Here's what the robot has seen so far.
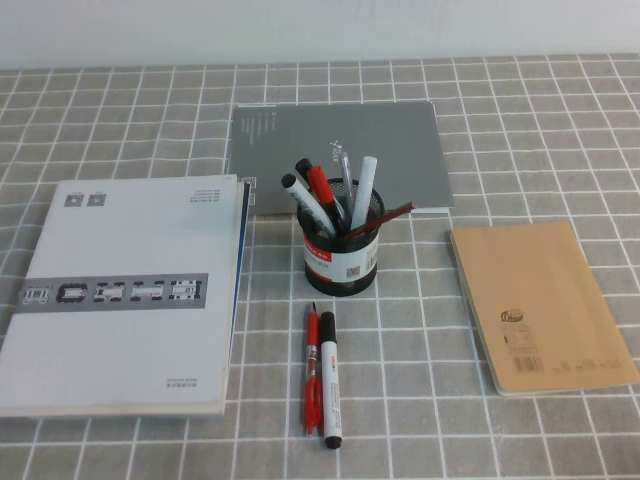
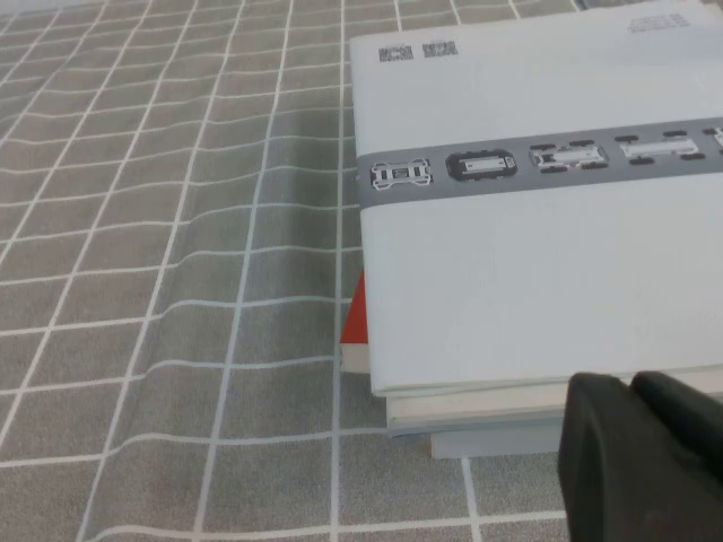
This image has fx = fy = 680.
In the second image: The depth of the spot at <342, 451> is 26 centimetres.
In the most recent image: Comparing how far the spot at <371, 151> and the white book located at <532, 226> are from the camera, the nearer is the white book located at <532, 226>.
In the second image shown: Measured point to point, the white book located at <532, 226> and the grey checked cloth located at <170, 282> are 19 centimetres apart.
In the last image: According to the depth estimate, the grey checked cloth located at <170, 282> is 36 centimetres from the camera.
